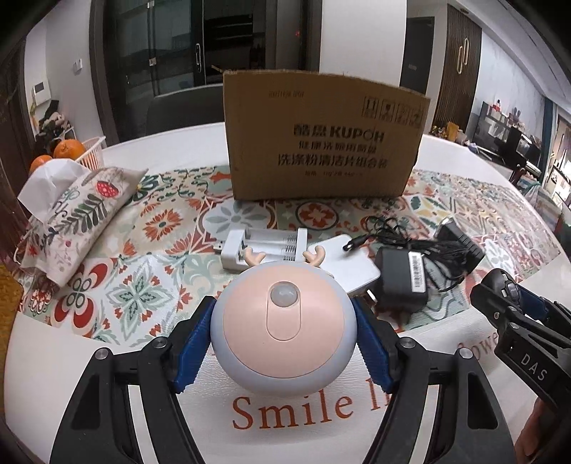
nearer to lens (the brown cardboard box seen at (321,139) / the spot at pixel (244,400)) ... the spot at pixel (244,400)
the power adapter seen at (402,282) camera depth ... 0.149 m
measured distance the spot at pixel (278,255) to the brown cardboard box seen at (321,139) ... 0.125 m
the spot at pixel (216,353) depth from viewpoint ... 0.087 m
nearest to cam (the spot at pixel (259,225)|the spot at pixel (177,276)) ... the spot at pixel (177,276)
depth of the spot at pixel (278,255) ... 0.193 m
